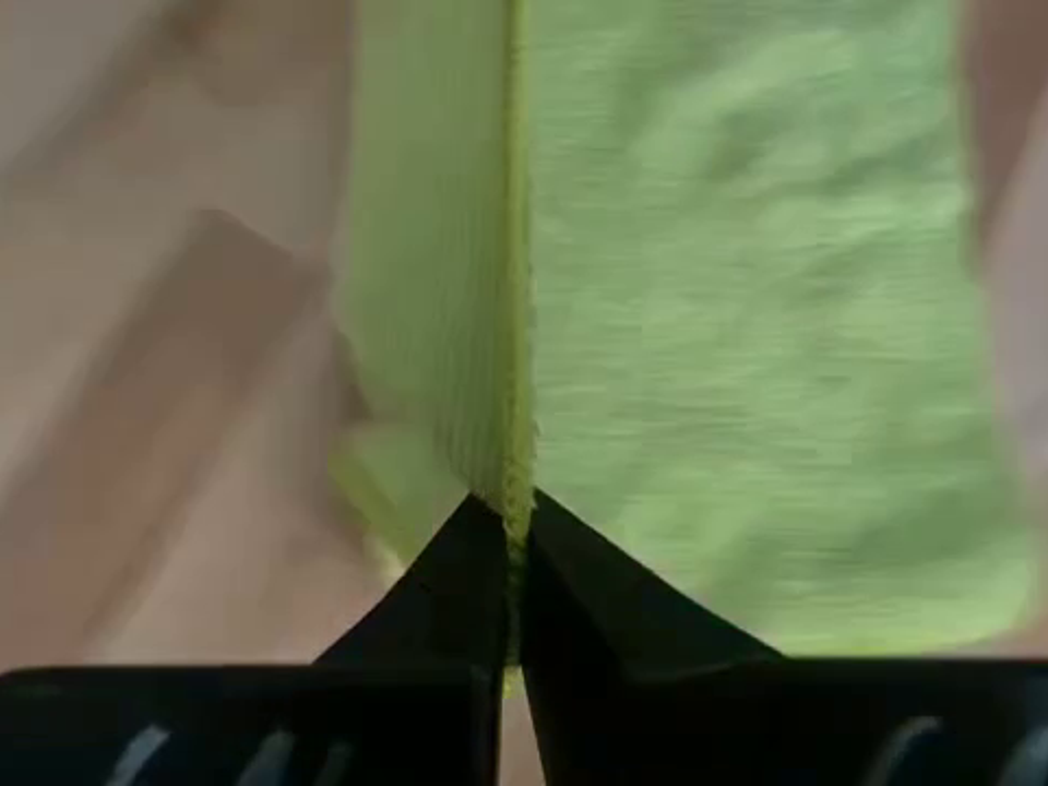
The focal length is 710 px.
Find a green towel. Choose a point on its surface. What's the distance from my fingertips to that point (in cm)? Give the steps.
Where the fingertips would meet: pixel (508, 515), depth ≈ 10.9 cm
Green towel: pixel (682, 153), depth ≈ 21.5 cm
Forward = object depth - fingertip depth = 21.5 - 10.9 = 10.6 cm
Right of the fingertips ≈ 6.3 cm
Down from the fingertips ≈ -9.2 cm
Straight-line distance = √(forward² + right² + down²) = √(10.6² + 6.3² + (-9.2)²) = 15.4 cm
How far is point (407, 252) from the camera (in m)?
0.201
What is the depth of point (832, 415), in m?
0.209
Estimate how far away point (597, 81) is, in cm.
21.5
